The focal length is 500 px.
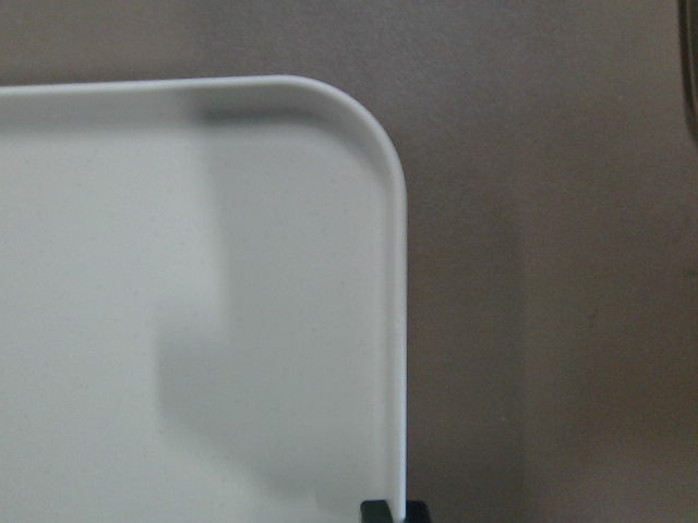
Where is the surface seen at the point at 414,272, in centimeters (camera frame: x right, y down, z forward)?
(2.0, 0.4, 15.9)

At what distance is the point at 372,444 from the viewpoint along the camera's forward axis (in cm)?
16.5

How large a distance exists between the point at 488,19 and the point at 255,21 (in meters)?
0.071

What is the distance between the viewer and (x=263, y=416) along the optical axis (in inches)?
6.45

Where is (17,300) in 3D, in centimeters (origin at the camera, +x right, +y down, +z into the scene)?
(-10.7, 1.3, 16.2)

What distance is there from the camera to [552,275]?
0.157 meters

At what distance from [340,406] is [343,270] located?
0.045 m

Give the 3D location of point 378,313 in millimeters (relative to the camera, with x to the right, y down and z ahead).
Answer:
(9, 17, 161)

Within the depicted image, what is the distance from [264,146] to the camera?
15.8cm

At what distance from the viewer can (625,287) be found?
156mm

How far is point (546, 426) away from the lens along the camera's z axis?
160mm

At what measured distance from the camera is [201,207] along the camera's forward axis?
6.26 inches

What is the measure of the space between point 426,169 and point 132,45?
0.100 m

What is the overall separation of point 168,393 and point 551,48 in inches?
6.34

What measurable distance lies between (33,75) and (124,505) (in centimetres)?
14.2

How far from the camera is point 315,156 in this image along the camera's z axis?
0.158 metres

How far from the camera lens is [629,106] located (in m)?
0.152
